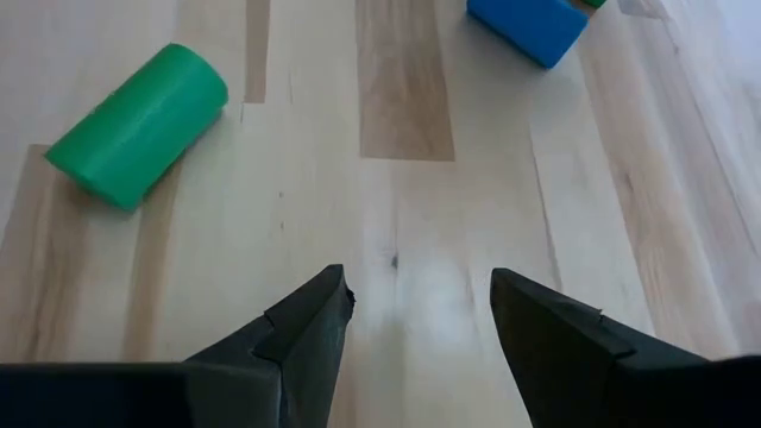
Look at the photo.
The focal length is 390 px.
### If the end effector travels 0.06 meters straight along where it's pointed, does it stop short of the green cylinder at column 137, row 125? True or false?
False.

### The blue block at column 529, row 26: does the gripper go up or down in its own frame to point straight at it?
up

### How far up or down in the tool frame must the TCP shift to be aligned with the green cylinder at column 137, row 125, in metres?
up: 0.038

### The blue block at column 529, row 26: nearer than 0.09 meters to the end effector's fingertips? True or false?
False.

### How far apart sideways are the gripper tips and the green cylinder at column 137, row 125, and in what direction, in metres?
left: 0.098

